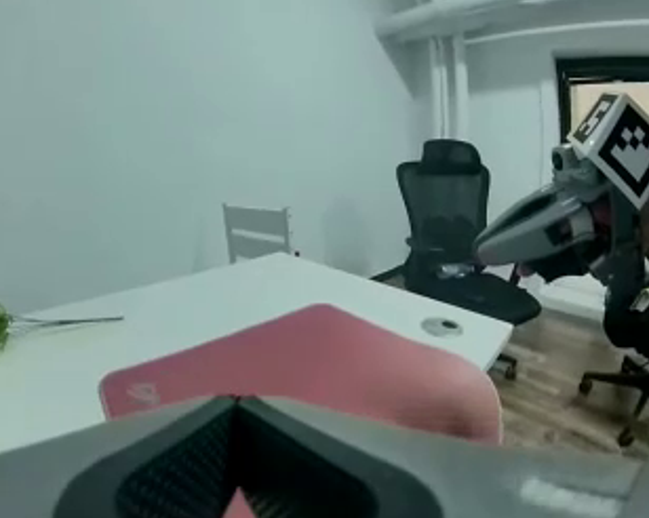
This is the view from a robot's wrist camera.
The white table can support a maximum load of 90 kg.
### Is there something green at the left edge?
Yes, there is something green at the left edge.

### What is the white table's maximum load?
90 kg

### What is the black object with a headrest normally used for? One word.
Sitting

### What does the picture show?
A room with a white table, a pink object in front of the camera, a black office chair, and a robotic gripper with a black-and-white marker cube on the right.

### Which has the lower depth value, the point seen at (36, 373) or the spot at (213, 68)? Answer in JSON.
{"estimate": "point seen at (36, 373)"}

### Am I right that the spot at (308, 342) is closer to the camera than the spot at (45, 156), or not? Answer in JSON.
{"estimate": true}

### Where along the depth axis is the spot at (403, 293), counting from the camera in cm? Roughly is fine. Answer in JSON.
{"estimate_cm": 65}

